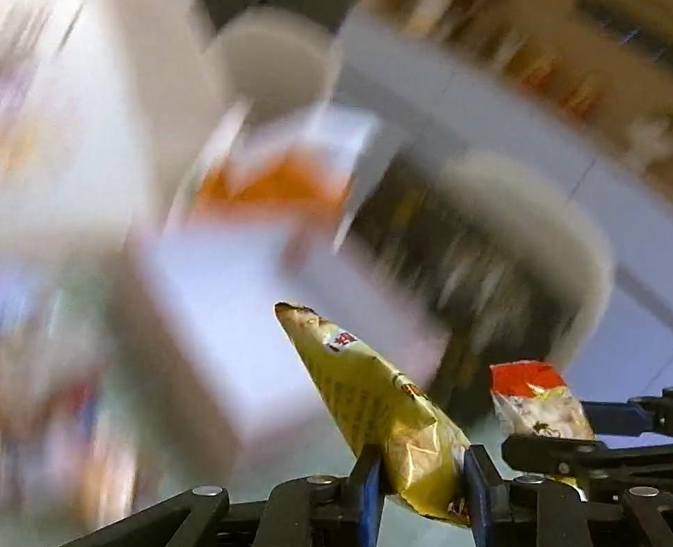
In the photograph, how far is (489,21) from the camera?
1.366 meters

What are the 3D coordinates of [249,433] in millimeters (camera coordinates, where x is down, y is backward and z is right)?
(94, -299, -54)

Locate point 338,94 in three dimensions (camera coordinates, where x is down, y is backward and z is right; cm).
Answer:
(-53.7, -150.3, -0.7)

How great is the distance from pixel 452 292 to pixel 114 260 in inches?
12.15

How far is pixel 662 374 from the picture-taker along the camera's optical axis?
1.007 metres

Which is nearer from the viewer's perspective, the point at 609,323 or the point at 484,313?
the point at 484,313

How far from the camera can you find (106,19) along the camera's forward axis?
1.350 feet

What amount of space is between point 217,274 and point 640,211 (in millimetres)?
947

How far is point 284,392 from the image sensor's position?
0.411m

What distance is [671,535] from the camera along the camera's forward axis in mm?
63

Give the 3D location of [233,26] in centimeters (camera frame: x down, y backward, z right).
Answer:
(-60.4, -116.3, -26.9)

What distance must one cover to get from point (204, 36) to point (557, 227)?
610 millimetres

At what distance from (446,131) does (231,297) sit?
0.983 metres

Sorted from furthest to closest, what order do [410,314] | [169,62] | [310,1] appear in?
1. [310,1]
2. [169,62]
3. [410,314]

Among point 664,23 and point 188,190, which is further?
point 664,23

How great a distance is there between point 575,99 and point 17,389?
139.2cm

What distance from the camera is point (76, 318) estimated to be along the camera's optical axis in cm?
38.7

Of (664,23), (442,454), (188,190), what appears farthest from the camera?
(664,23)

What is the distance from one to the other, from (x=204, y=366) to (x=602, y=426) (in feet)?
0.798

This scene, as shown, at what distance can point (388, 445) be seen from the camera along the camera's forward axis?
0.125m

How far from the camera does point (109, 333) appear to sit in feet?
1.279

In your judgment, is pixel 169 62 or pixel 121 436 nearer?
pixel 121 436

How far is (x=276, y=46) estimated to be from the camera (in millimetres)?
1128
